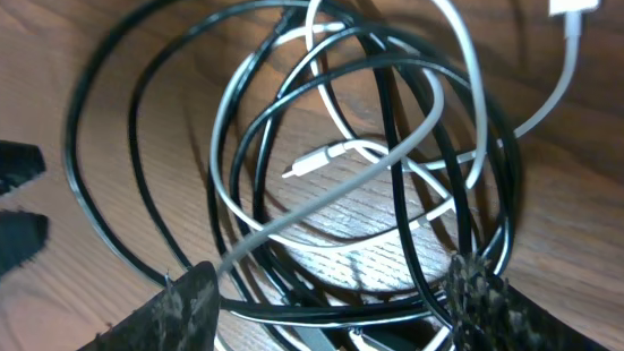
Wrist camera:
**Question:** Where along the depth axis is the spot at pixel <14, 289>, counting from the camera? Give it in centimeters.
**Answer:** That's 29.9 cm.

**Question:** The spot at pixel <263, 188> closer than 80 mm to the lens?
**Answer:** Nope

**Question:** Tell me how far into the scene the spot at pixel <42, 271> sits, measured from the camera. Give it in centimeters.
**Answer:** I'd say 27.9 cm.

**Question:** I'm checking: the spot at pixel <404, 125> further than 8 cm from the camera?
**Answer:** Yep

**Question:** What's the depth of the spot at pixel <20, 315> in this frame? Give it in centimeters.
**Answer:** I'd estimate 29.6 cm.

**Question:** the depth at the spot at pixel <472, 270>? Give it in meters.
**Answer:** That's 0.082 m.

